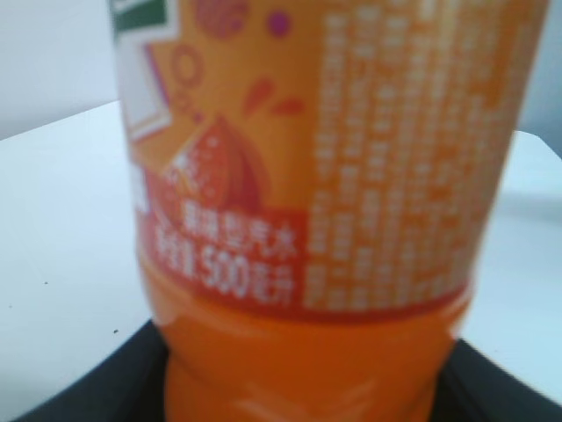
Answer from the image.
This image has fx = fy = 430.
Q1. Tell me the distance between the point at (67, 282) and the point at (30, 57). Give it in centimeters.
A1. About 31.3 cm.

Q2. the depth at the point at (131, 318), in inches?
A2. Looks like 6.4 in.

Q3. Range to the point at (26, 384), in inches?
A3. 5.2 in or so.

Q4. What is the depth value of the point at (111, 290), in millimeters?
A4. Maybe 178 mm.

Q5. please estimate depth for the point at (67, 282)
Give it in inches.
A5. I'd say 7.1 in.

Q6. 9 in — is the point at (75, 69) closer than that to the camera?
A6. No

